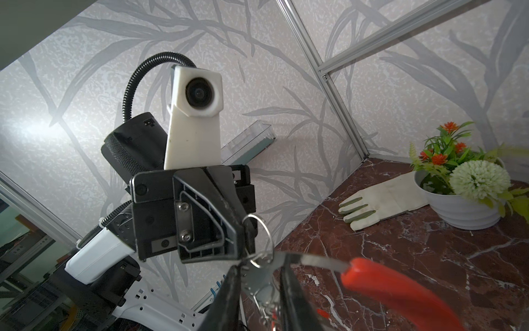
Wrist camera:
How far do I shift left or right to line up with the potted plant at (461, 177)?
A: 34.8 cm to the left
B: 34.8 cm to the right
B

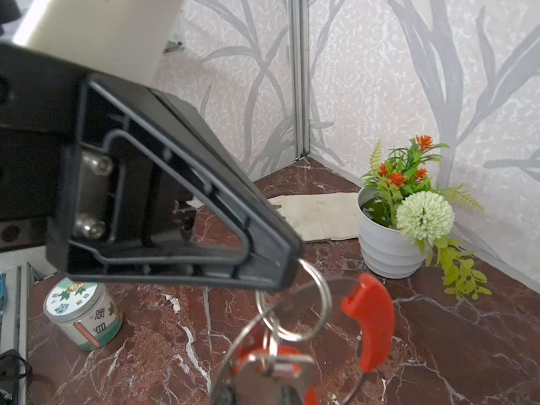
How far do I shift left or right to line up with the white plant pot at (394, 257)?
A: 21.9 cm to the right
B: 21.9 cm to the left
A

